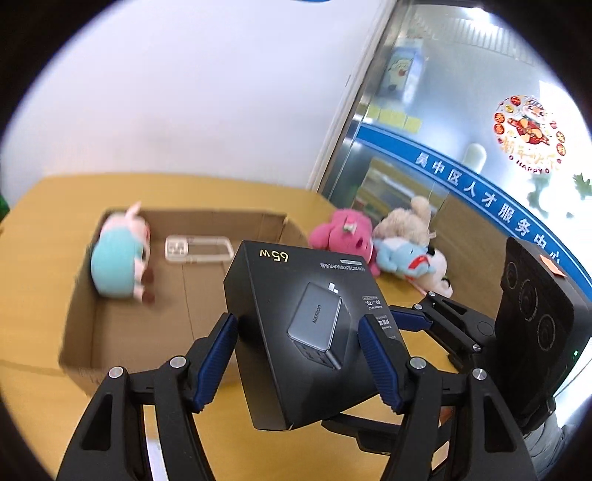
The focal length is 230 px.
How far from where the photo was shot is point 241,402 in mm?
260

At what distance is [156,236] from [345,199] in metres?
0.936

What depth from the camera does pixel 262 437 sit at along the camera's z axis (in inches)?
8.89

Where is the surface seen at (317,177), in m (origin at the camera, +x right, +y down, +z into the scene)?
(0.103, -0.414, 1.148)

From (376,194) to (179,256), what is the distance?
0.865 metres

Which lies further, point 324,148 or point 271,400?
point 324,148

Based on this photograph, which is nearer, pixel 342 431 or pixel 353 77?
pixel 342 431

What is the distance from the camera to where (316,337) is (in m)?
0.109

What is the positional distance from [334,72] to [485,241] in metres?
0.949

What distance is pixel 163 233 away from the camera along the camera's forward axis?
44.4 centimetres

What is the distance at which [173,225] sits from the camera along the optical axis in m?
0.450

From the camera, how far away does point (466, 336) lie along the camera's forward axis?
0.423 feet

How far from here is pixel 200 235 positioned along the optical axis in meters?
0.496

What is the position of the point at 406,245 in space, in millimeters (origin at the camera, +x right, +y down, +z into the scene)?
(328, -33, 632)

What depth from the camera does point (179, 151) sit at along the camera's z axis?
75.2 cm

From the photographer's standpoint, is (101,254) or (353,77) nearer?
(101,254)

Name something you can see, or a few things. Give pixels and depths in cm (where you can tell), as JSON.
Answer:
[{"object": "open cardboard box", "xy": [207, 218], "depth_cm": 48.6}, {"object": "black charger box", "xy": [296, 281], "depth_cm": 12.5}, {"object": "clear phone case", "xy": [196, 250]}, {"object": "yellow table", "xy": [37, 229]}]

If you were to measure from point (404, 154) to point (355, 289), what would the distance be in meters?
0.910
